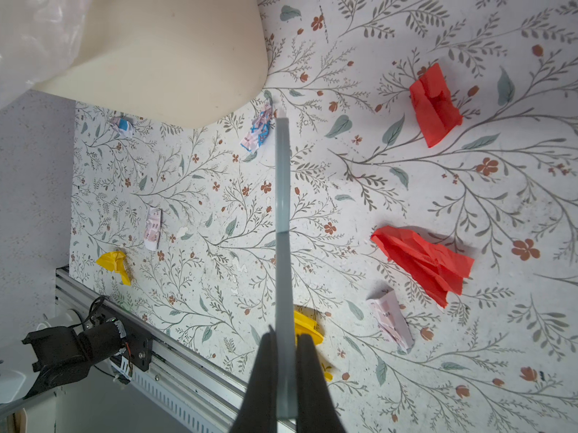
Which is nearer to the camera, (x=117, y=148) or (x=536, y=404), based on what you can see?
(x=536, y=404)

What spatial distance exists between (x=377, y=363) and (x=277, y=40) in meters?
0.397

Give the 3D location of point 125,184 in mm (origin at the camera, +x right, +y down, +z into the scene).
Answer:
(-334, -61, 493)

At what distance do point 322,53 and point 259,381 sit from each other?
0.325 meters

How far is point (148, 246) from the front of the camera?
44.8 cm

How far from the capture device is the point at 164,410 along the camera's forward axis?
1.518ft

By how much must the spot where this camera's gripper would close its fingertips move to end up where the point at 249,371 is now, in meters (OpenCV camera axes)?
(-0.058, 0.167, 0.271)

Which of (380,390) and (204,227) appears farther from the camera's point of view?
(204,227)

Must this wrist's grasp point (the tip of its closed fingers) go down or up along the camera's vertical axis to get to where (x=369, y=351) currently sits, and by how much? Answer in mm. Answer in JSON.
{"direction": "down", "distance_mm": 98}

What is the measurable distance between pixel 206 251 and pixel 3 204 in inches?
21.41

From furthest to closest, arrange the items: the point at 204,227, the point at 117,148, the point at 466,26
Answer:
the point at 117,148, the point at 204,227, the point at 466,26

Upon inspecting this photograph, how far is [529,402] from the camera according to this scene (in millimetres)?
221

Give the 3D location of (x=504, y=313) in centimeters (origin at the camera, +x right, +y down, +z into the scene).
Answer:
(19.9, 8.3, 22.6)

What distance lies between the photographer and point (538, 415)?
218 millimetres

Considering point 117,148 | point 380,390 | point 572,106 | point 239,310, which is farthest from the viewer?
point 117,148

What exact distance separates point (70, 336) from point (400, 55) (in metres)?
0.621

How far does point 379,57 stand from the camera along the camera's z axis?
0.264 m

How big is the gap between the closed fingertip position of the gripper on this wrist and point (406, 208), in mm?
214

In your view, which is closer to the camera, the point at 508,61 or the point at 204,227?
the point at 508,61

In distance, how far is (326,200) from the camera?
29.9 cm

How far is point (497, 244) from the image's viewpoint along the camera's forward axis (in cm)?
22.5

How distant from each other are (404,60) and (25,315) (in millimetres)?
955

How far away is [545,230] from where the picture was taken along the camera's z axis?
0.210 meters

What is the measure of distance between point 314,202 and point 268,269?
0.111 metres

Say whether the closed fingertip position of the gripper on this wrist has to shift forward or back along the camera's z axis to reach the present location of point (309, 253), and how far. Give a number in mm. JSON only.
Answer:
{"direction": "forward", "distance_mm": 218}

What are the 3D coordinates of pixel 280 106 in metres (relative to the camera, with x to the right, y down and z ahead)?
(-0.011, -0.138, 0.323)

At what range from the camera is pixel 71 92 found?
0.227 m
